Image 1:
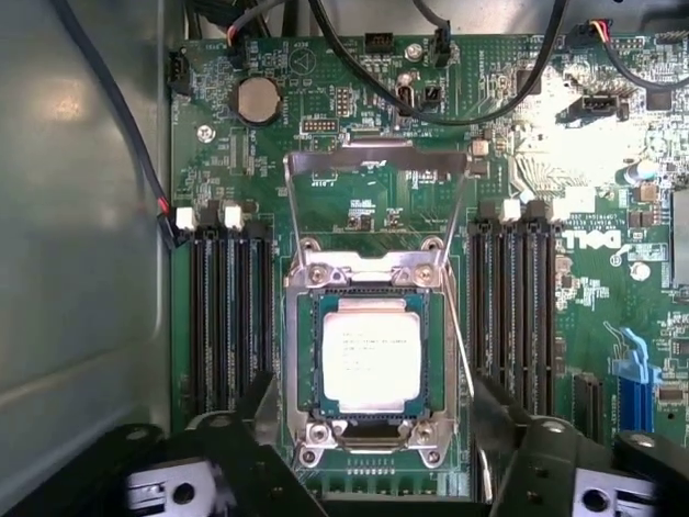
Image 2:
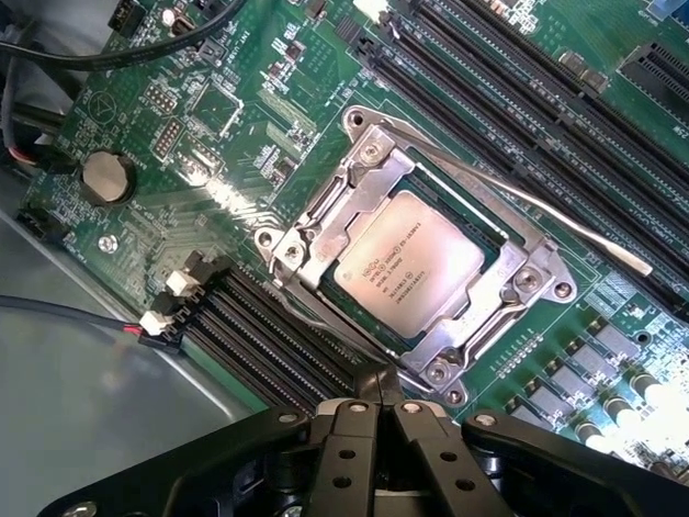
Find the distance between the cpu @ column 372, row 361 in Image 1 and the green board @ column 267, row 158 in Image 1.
~10.2cm
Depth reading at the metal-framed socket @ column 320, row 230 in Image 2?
~15.8cm
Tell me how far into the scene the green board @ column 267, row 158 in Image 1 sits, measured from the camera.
~19.6cm
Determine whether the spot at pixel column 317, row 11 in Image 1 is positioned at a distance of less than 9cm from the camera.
no
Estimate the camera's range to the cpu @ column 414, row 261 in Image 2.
~15.1cm
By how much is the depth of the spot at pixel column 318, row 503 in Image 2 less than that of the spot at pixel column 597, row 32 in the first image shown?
10.8cm
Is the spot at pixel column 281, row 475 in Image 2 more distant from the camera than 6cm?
yes
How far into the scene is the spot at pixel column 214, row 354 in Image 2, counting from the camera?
~17.7cm
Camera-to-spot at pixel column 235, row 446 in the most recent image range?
~9.1cm
